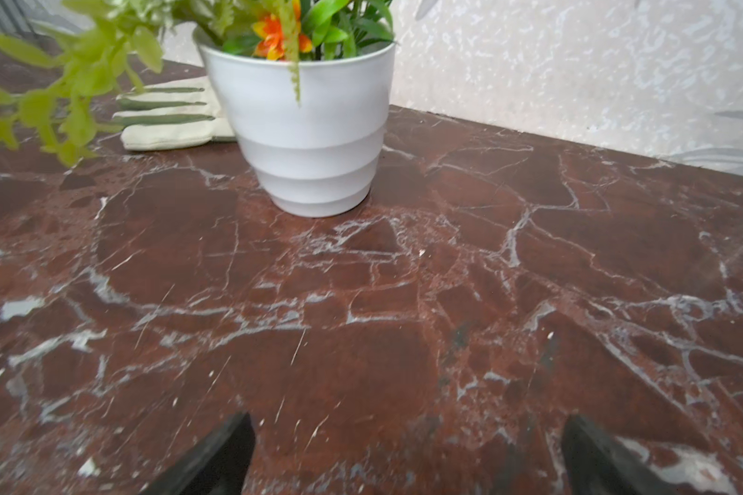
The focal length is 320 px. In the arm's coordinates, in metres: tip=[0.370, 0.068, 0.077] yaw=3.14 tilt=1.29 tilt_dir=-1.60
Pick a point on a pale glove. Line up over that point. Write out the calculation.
Pale glove: pixel (169, 117)
Where the gripper would land: (389, 490)
Offset right in the image ≈ -0.233 m
Offset up in the image ≈ 0.294 m
Image right, in the arm's axes = (cos(yaw), sin(yaw)) = (cos(3.14), sin(3.14)) = (-1.000, 0.002)
Image up, in the arm's axes = (-sin(yaw), cos(yaw)) = (-0.002, -1.000)
Move = offset right * image right + offset up * image up = -0.233 * (-1.000, 0.002) + 0.294 * (-0.002, -1.000) = (0.232, -0.294) m
New position = tip + move = (0.370, 0.068) + (0.232, -0.294) = (0.602, -0.226) m
Distance to move = sqrt(0.232^2 + (-0.294)^2) = 0.375 m
Already lined up (within 0.02 m)? 0.375 >= 0.02, so no
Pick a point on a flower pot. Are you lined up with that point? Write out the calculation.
Flower pot: pixel (310, 144)
Where the gripper would land: (389, 490)
Offset right in the image ≈ -0.057 m
Offset up in the image ≈ 0.156 m
Image right, in the arm's axes = (cos(yaw), sin(yaw)) = (cos(3.14), sin(3.14)) = (-1.000, 0.002)
Image up, in the arm's axes = (-sin(yaw), cos(yaw)) = (-0.002, -1.000)
Move = offset right * image right + offset up * image up = -0.057 * (-1.000, 0.002) + 0.156 * (-0.002, -1.000) = (0.057, -0.156) m
New position = tip + move = (0.370, 0.068) + (0.057, -0.156) = (0.427, -0.088) m
Distance to move = sqrt(0.057^2 + (-0.156)^2) = 0.166 m
Lined up (within 0.02 m)? 0.166 >= 0.02, so no
